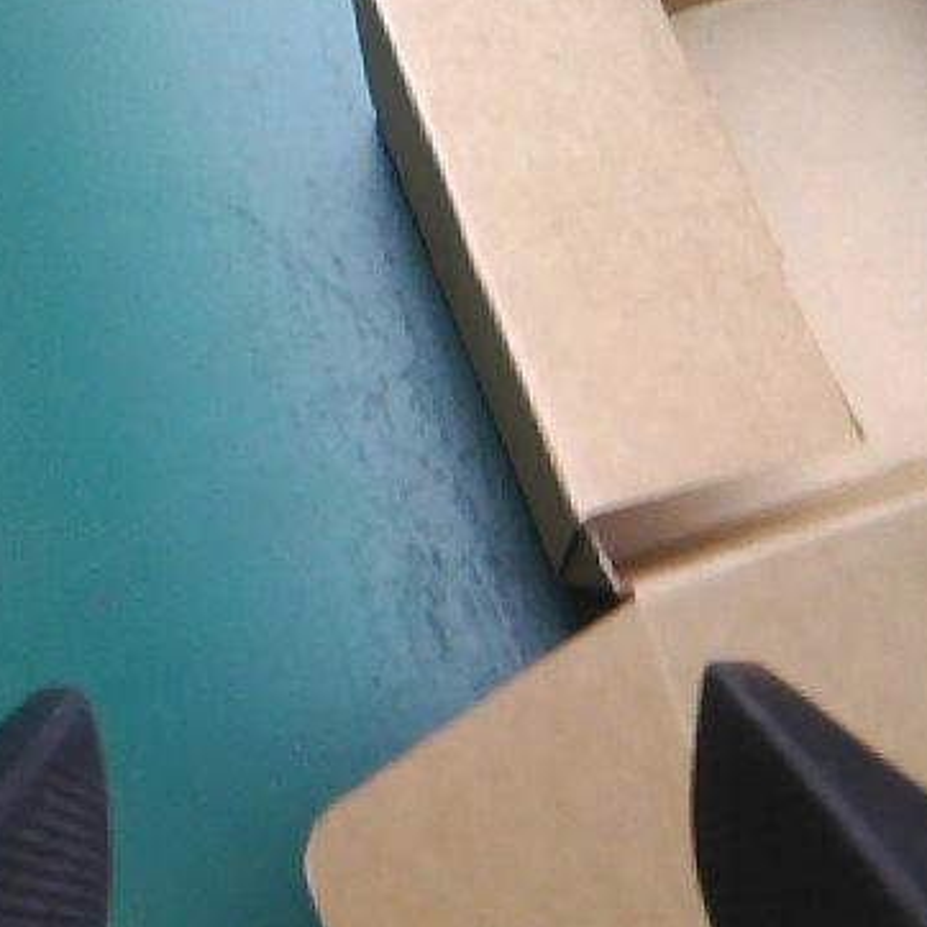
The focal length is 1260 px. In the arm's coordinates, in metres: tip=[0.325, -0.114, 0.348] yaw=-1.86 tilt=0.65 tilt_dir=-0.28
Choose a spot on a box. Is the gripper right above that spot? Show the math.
Box: at (820, 262)
Spot straight below the gripper: (401, 791)
Offset right in the image ≈ 0.142 m
Offset up in the image ≈ 0.164 m
Image right, in the arm's axes = (cos(yaw), sin(yaw)) = (cos(-1.86), sin(-1.86)) = (-0.285, -0.958)
Image up, in the arm's axes = (-sin(yaw), cos(yaw)) = (0.958, -0.285)
Move = offset right · image right + offset up · image up = 0.142 · (-0.285, -0.958) + 0.164 · (0.958, -0.285) = (0.117, -0.183) m
Target = tip + move = (0.325, -0.114) + (0.117, -0.183) = (0.442, -0.297) m
Distance to move = √(0.117² + (-0.183)²) = 0.217 m
Lined up (within 0.02 m)? 0.217 ≥ 0.02, so no
